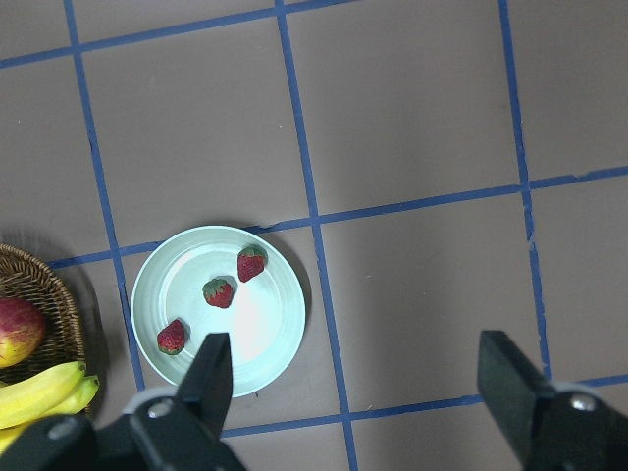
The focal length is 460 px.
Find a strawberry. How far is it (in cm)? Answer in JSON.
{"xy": [217, 289], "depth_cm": 50.5}
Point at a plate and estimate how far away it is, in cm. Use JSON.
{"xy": [262, 321], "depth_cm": 53.1}
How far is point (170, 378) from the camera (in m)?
0.524
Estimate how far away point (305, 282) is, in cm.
53.0
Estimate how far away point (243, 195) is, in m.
0.524
